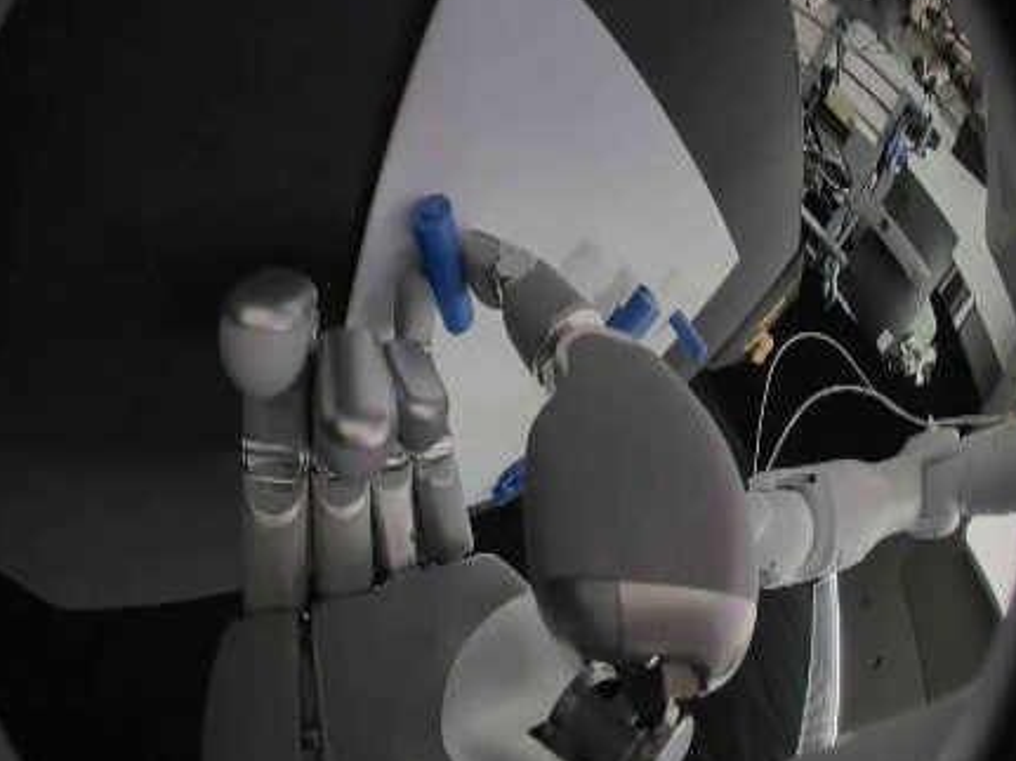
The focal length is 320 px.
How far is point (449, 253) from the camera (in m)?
0.110
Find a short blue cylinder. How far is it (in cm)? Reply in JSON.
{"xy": [432, 222], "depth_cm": 9.9}
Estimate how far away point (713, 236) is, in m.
0.205
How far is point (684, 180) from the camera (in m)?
0.148
